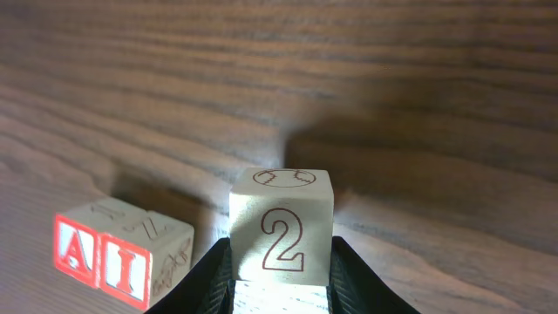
(1) Are the fingers to the right of the pale wooden cube located at (80, 223)?
Options: No | Yes
Solution: Yes
(2) In the picture, would the pale wooden cube located at (80, 223) be moved right or left to get to the block located at (282, 197)?
Options: right | left
Solution: right
(3) In the camera frame, which vertical direction should the end effector take to avoid the block located at (282, 197): down or up?
Options: down | up
Solution: down
(4) Is 0.074 m of forward travel enough to carry the fingertips beyond the point where they line up with the pale wooden cube located at (80, 223)?
Options: Yes | No
Solution: Yes
